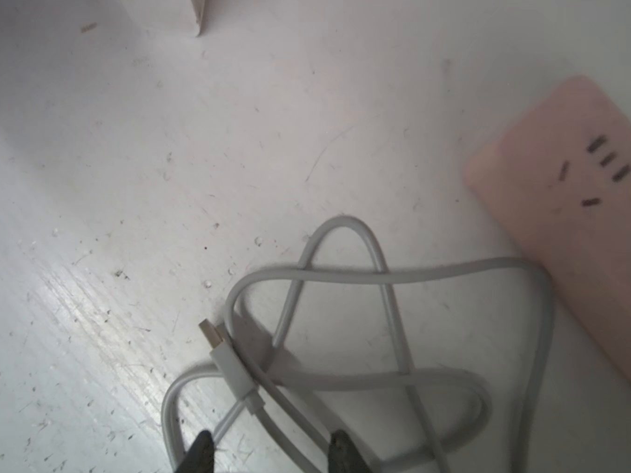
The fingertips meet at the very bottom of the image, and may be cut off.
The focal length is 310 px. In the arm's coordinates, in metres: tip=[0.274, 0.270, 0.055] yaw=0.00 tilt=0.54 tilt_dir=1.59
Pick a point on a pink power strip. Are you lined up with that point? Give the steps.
Pink power strip: pixel (573, 183)
Going straight down, the gripper lands at: (273, 399)
Offset right in the image ≈ 0.106 m
Offset up in the image ≈ 0.082 m
Image right, in the arm's axes = (cos(yaw), sin(yaw)) = (cos(0.00), sin(0.00)) = (1.000, 0.000)
Image up, in the arm's axes = (-sin(yaw), cos(yaw)) = (0.000, 1.000)
Move = offset right × image right + offset up × image up = 0.106 × (1.000, 0.000) + 0.082 × (0.000, 1.000) = (0.106, 0.082) m
Goal = tip + move = (0.274, 0.270) + (0.106, 0.082) = (0.380, 0.352) m
Length of the move = √(0.106² + 0.082²) = 0.134 m
Lined up (within 0.02 m)? 0.134 ≥ 0.02, so no
